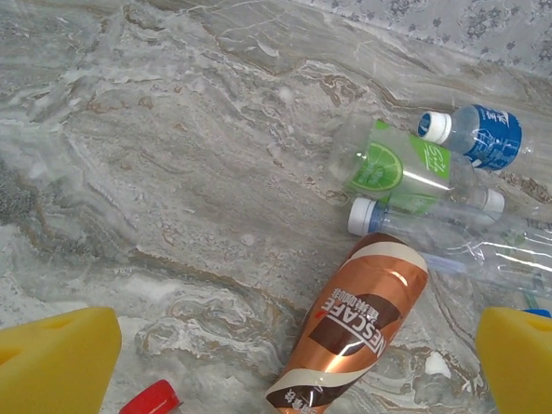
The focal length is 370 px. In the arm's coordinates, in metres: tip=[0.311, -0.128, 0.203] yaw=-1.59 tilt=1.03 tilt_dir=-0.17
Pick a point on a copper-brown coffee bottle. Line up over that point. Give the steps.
Copper-brown coffee bottle: at (357, 334)
Spot straight below the gripper: (228, 385)
Gap right in the picture: about 0.072 m
Gap up in the picture: about 0.026 m
Picture right, in the arm's axes = (cos(yaw), sin(yaw)) = (cos(-1.59), sin(-1.59)) = (-0.019, -1.000)
Picture up, in the arm's axes = (-sin(yaw), cos(yaw)) = (1.000, -0.019)
Move = gap right * picture right + gap up * picture up = 0.072 * (-0.019, -1.000) + 0.026 * (1.000, -0.019) = (0.025, -0.072) m
New position = tip + move = (0.311, -0.128) + (0.025, -0.072) = (0.336, -0.200) m
Distance to move = sqrt(0.025^2 + (-0.072)^2) = 0.076 m
Lined up before moving (within 0.02 m)? 0.076 >= 0.02, so no
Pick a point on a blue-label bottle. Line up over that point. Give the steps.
Blue-label bottle: at (487, 137)
Spot straight below the gripper: (228, 385)
Gap right in the picture: about 0.219 m
Gap up in the picture: about 0.212 m
Picture right, in the arm's axes = (cos(yaw), sin(yaw)) = (cos(-1.59), sin(-1.59)) = (-0.019, -1.000)
Picture up, in the arm's axes = (-sin(yaw), cos(yaw)) = (1.000, -0.019)
Move = gap right * picture right + gap up * picture up = 0.219 * (-0.019, -1.000) + 0.212 * (1.000, -0.019) = (0.208, -0.223) m
New position = tip + move = (0.311, -0.128) + (0.208, -0.223) = (0.519, -0.351) m
Distance to move = sqrt(0.208^2 + (-0.223)^2) = 0.305 m
Lined up before moving (within 0.02 m)? 0.305 >= 0.02, so no
